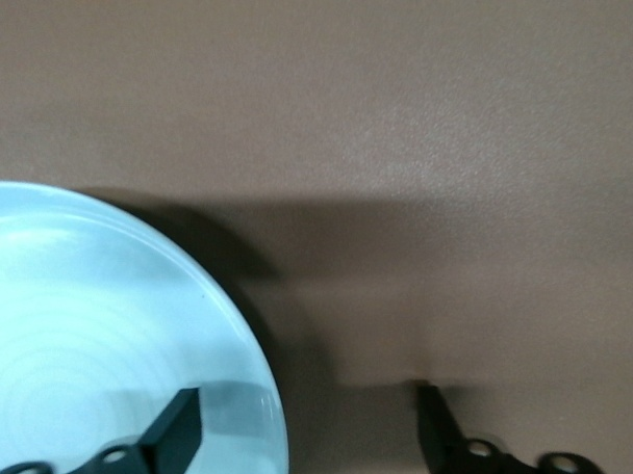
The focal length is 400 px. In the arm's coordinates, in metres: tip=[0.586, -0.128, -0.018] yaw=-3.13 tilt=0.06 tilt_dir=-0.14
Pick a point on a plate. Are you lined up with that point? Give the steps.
Plate: pixel (117, 322)
Where the gripper would land: (309, 397)
Error right in the image ≈ -0.073 m
Error up in the image ≈ 0.034 m
Image right, in the arm's axes = (cos(yaw), sin(yaw)) = (cos(-3.13), sin(-3.13)) = (-1.000, -0.012)
Image up, in the arm's axes = (-sin(yaw), cos(yaw)) = (0.012, -1.000)
Move = error right · image right + error up · image up = -0.073 · (-1.000, -0.012) + 0.034 · (0.012, -1.000) = (0.073, -0.033) m
Goal = tip + move = (0.586, -0.128) + (0.073, -0.033) = (0.659, -0.161) m
Length of the move = √(0.073² + (-0.033)²) = 0.080 m
Lined up (within 0.02 m)? 0.080 ≥ 0.02, so no
